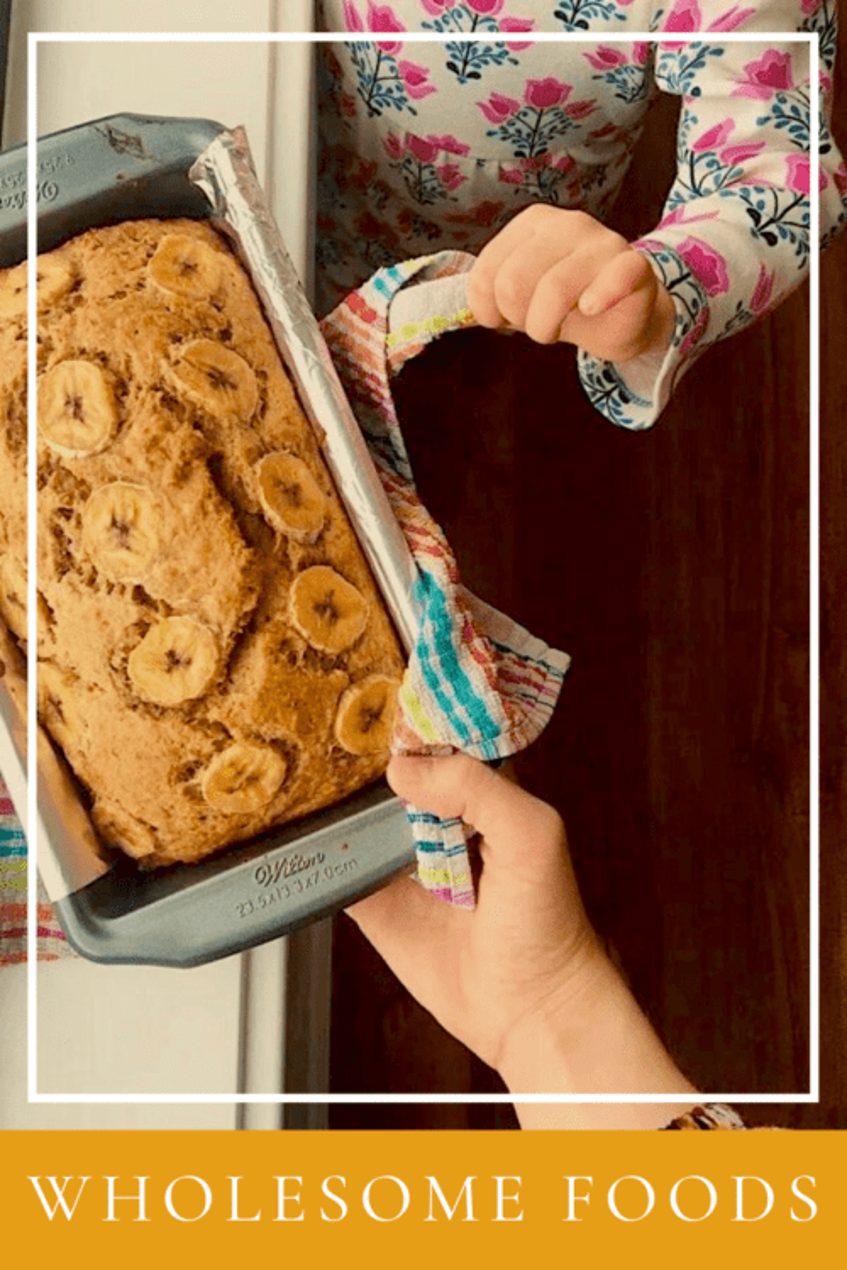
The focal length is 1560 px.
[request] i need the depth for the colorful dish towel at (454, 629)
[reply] approximately 45.9 centimetres
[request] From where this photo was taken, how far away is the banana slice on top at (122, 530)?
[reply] approximately 45.7 centimetres
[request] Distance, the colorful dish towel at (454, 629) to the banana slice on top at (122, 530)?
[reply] approximately 10.2 centimetres
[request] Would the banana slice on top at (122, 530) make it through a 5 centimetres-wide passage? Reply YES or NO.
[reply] YES
